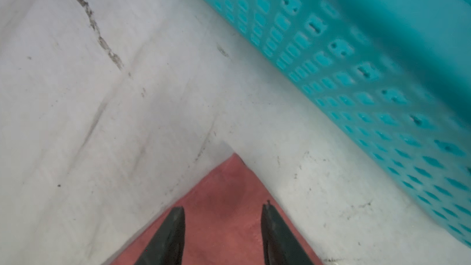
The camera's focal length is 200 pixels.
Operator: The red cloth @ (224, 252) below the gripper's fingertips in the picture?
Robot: Yes.
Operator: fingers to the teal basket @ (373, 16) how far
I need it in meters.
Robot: 0.094 meters.
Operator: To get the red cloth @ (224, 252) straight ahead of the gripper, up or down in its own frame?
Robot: Down.
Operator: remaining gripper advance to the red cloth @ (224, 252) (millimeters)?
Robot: 7 millimeters.
